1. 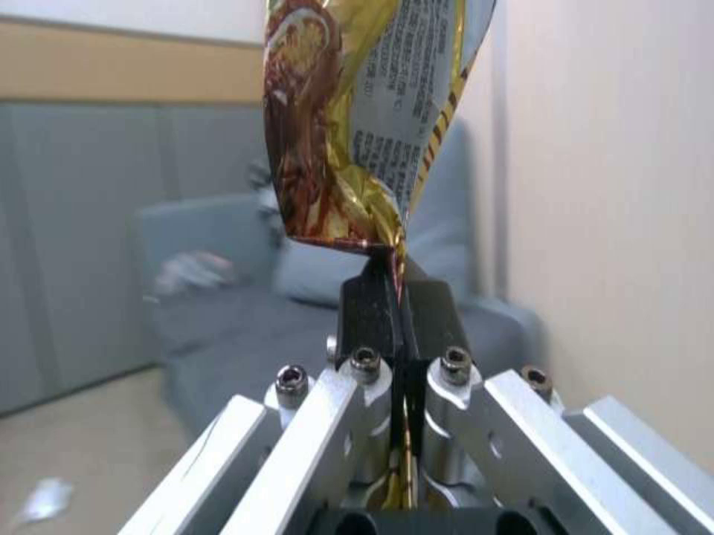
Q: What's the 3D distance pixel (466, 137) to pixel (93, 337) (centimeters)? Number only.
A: 156.6
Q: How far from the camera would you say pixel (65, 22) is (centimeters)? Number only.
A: 136.8
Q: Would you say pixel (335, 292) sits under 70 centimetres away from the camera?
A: no
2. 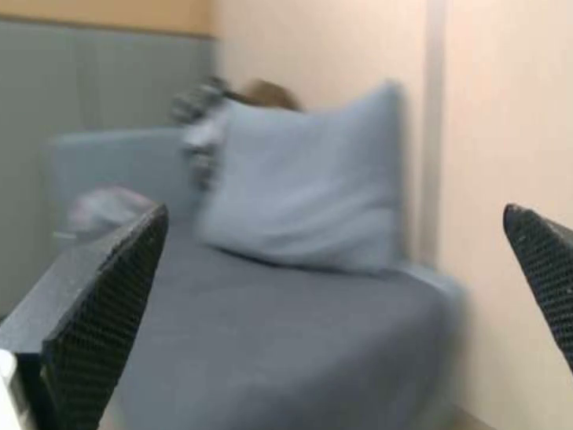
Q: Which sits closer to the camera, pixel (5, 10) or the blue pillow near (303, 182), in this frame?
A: blue pillow near (303, 182)
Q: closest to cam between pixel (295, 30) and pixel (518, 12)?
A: pixel (518, 12)
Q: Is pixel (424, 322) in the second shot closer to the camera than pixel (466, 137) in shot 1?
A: yes
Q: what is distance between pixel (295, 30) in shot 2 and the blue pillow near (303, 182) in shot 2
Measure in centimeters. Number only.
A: 51.7
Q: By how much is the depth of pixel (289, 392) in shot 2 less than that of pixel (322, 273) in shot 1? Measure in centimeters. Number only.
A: 44.4
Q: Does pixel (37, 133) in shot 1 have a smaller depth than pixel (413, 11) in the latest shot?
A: no
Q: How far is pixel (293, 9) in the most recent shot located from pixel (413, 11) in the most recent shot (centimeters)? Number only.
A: 52.7
